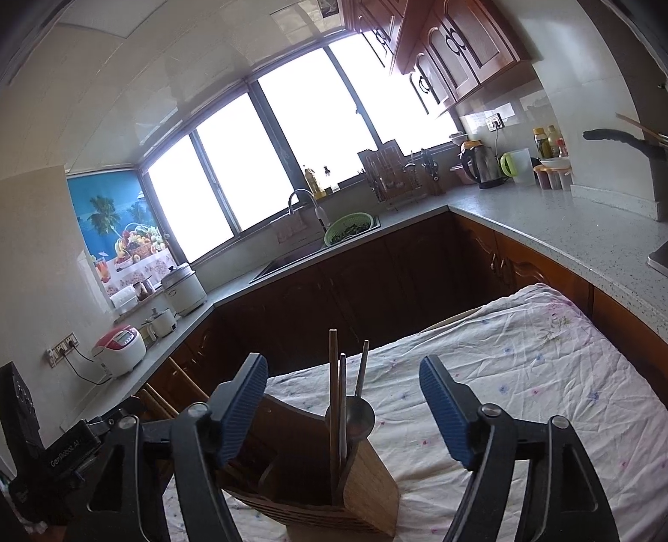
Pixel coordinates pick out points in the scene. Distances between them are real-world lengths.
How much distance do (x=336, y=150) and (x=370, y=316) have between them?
1126mm

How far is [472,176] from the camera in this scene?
3.602 feet

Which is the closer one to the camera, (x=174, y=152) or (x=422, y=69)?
(x=422, y=69)

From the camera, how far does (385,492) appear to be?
16.3cm

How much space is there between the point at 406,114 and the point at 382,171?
0.554 metres

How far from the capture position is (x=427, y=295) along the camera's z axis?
49.60 inches

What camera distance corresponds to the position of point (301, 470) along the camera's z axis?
0.167 m

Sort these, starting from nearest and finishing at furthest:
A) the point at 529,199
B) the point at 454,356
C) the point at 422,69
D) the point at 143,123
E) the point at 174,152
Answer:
the point at 454,356 → the point at 529,199 → the point at 422,69 → the point at 143,123 → the point at 174,152

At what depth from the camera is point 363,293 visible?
131.5 centimetres

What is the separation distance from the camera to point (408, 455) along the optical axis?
0.751 ft

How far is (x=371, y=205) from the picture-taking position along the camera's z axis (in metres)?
1.637

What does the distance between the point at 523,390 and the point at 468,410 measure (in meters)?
0.255

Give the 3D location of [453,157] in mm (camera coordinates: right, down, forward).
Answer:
(745, -726, 1433)

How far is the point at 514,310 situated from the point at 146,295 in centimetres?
190.0

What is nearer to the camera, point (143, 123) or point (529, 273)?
point (529, 273)

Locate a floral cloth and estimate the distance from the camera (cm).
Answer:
(528, 358), 26.0 cm

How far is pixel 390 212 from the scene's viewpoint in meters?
1.431

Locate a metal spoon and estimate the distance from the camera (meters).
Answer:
(356, 416), 0.152 meters

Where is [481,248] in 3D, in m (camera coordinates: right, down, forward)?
(0.532, -0.088, 0.848)
